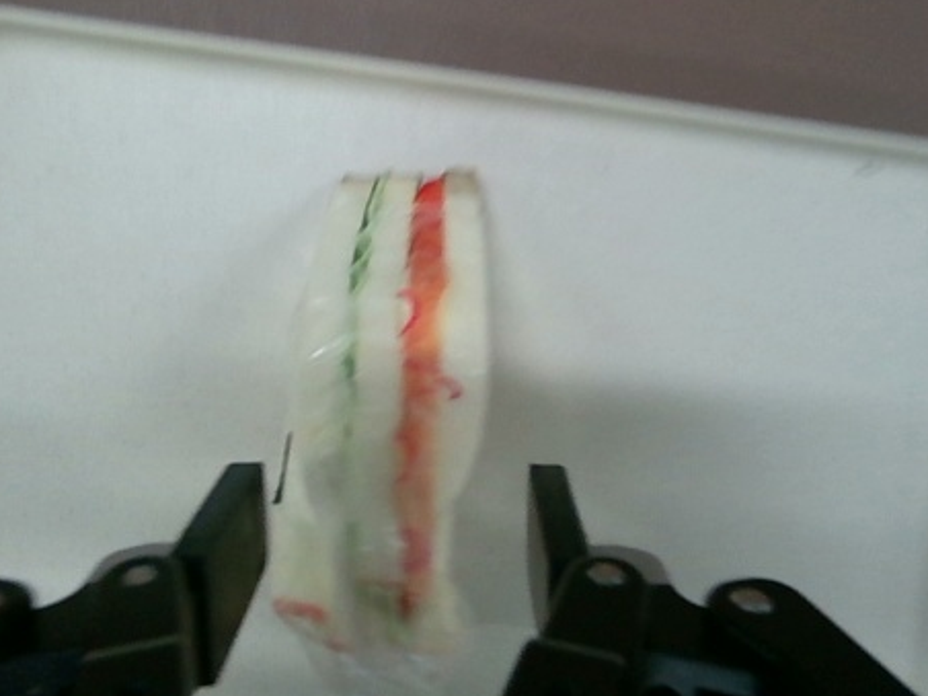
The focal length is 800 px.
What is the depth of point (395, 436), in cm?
20.1
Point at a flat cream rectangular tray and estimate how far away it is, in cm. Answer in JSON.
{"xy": [762, 358], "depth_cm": 26.8}
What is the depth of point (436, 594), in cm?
20.6
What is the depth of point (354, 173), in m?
0.261
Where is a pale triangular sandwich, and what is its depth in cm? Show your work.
Pixel: (382, 430)
Edges: (286, 416), (482, 438)
Size in the image = sqrt((482 - 286)^2 + (438 - 416)^2) = 197 px
True size: about 5.3 cm
Depth = focal length * true size / size in the image = 800 * 5.3 / 197 = 21.5 cm
